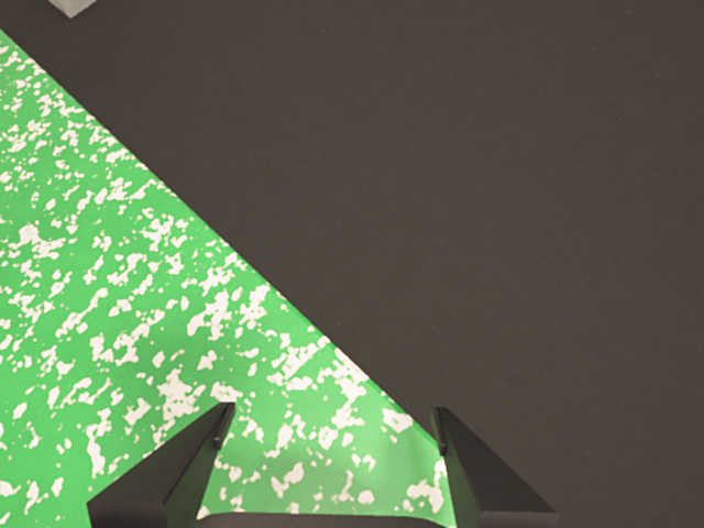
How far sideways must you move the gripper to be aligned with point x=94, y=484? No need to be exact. left: 11 cm
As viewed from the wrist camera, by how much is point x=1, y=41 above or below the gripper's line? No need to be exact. up: 15 cm
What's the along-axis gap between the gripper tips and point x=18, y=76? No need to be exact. 24 cm
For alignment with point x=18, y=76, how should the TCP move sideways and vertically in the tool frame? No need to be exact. left: 26 cm / up: 12 cm
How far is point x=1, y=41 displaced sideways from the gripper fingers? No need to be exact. left: 29 cm
